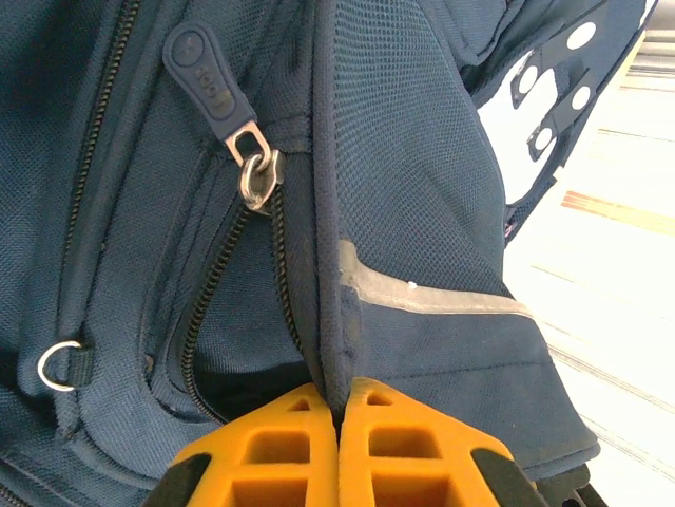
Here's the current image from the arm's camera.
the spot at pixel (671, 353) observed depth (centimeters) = 53
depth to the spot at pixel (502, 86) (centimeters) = 20
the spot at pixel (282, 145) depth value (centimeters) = 9
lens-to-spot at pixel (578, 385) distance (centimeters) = 58
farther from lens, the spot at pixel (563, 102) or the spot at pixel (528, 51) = spot at pixel (563, 102)
